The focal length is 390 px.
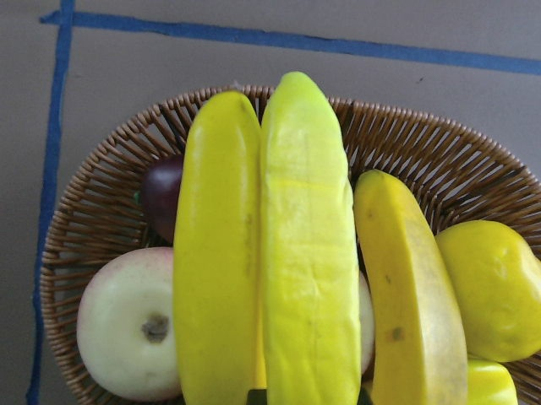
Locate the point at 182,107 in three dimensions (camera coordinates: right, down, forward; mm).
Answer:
(-52, -54, 225)

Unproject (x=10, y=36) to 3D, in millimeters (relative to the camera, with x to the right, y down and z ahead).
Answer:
(-176, -111, 262)

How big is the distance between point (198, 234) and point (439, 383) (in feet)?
0.403

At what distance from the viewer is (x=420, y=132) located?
0.754 feet

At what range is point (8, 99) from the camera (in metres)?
0.263

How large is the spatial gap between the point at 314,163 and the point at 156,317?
11.5 centimetres

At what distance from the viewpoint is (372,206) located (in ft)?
0.717

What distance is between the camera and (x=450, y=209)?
0.855 feet

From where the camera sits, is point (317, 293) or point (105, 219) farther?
point (105, 219)

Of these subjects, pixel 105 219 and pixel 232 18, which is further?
pixel 232 18

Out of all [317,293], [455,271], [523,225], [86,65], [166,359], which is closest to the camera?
[317,293]

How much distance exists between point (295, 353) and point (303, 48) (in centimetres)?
21.4

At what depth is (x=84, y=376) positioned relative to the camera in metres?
0.225

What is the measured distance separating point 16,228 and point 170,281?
0.145 m

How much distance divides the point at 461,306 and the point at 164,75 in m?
0.230

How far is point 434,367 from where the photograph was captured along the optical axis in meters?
0.172

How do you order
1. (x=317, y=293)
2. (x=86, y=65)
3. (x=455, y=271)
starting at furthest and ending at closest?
(x=86, y=65) > (x=455, y=271) > (x=317, y=293)

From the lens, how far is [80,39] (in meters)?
0.263

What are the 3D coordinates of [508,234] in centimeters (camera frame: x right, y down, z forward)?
(12.7, 1.8, 20.9)

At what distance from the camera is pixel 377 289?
0.647ft

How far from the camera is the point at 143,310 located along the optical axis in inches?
7.39

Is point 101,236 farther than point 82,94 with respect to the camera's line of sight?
No

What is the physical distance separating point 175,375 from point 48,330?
9.1 cm
